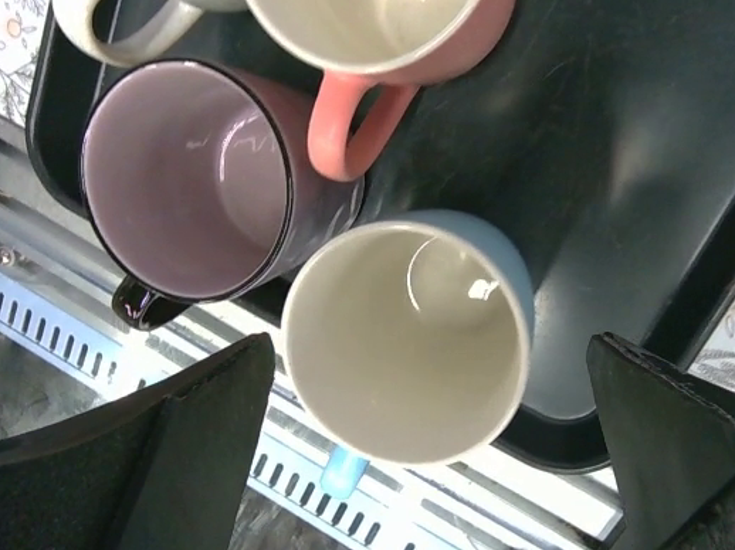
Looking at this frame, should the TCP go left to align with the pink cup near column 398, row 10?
yep
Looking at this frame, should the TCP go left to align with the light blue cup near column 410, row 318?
yep
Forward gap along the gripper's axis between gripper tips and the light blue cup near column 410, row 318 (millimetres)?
76 millimetres ahead.
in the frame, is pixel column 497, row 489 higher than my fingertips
Nope.
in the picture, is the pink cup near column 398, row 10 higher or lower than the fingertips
The pink cup near column 398, row 10 is higher in the picture.
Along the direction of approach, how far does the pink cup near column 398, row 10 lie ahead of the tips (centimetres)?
That'd be 16.9 centimetres.
